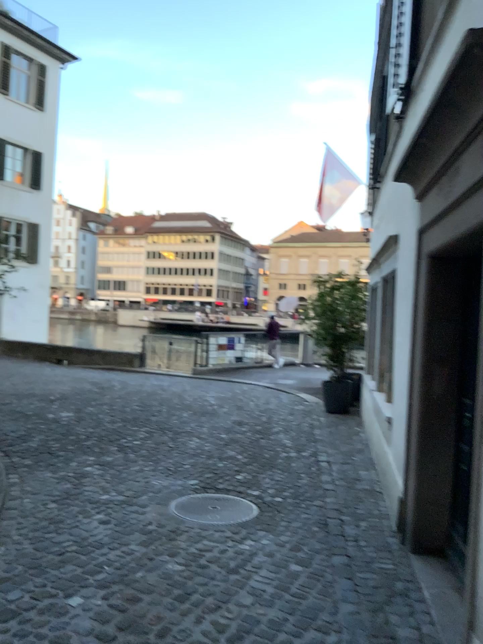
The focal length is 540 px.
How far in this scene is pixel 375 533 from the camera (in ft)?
12.8

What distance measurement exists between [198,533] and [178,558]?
42cm

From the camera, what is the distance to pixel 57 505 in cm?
399

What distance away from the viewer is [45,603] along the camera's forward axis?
8.73 feet

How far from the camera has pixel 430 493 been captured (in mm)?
3500

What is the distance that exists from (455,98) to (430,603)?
2590mm

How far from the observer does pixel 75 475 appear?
15.3 feet

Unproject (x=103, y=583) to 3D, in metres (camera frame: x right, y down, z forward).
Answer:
(-0.74, 1.45, 2.91)

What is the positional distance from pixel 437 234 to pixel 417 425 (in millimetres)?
1284

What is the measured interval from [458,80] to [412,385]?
2072 millimetres

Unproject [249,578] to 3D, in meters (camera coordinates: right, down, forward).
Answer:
(0.05, 1.51, 3.09)

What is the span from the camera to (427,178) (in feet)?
10.8

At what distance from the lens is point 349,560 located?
3.43m

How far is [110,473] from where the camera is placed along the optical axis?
482cm

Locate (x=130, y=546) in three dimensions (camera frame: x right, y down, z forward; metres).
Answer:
(-0.69, 1.46, 3.41)

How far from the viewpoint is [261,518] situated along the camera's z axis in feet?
13.4
